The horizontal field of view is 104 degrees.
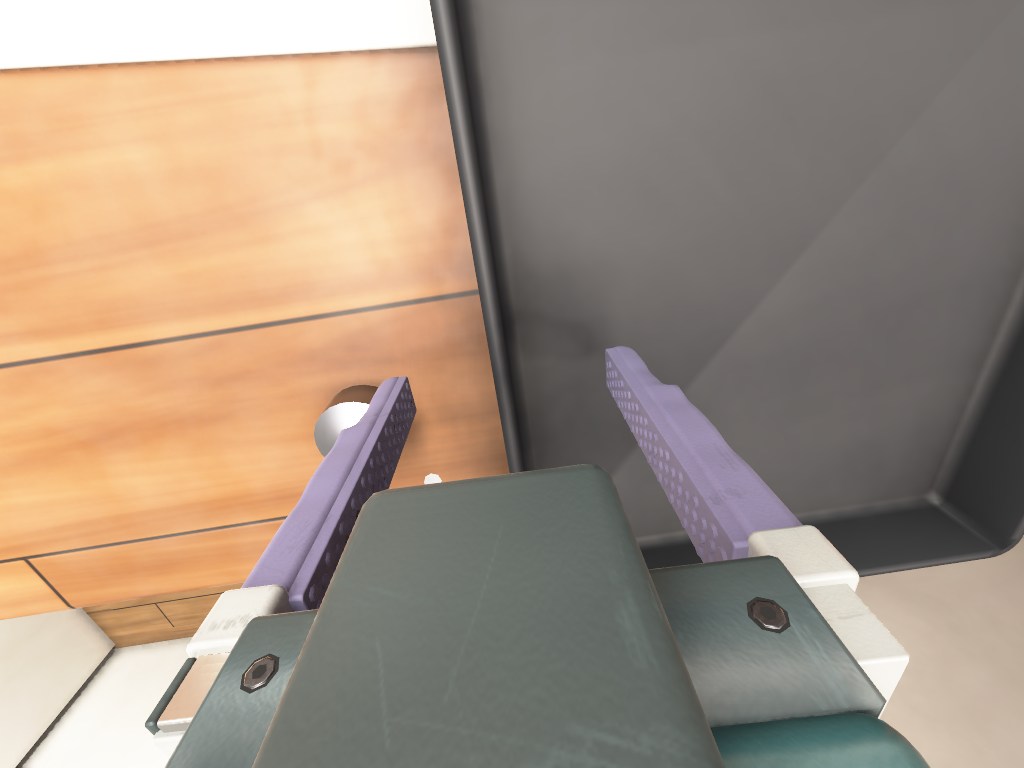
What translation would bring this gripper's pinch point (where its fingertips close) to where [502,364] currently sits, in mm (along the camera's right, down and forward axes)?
(-2, -6, -20)

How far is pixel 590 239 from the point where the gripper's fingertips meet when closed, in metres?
0.068

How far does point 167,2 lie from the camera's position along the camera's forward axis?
13.3 centimetres

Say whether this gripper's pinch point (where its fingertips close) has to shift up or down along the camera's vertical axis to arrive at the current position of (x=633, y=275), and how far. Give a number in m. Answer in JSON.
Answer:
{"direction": "up", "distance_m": 0.046}

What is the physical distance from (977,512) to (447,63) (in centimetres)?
34.1

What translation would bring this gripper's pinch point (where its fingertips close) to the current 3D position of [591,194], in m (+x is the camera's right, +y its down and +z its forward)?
(0.033, -0.074, -0.008)

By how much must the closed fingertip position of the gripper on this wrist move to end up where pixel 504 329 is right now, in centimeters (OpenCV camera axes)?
(-0.2, -2.3, 1.0)

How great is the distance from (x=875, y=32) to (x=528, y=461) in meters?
0.218

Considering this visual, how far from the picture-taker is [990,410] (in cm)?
21.3

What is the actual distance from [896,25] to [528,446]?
216 mm

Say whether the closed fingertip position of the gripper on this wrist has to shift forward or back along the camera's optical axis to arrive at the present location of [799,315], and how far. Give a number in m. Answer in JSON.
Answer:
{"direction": "forward", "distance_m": 0.021}

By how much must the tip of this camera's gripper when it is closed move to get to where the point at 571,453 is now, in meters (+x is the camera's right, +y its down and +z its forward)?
(0.033, 0.039, 0.047)

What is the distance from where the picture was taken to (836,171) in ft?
0.536

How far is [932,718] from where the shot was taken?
91.2 cm

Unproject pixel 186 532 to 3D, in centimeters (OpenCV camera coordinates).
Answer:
(-18.6, 8.5, 23.1)

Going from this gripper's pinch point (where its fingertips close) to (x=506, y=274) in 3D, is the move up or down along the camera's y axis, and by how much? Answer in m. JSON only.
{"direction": "up", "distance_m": 0.045}

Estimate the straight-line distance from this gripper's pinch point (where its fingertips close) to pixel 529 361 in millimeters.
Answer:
26

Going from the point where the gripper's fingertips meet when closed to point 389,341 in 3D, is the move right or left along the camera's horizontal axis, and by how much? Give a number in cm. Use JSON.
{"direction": "left", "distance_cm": 5.6}

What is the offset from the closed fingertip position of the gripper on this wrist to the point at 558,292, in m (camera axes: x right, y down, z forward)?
(0.022, -0.039, 0.009)

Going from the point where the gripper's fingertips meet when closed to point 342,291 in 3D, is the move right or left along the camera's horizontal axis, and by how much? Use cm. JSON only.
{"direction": "left", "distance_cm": 7.3}
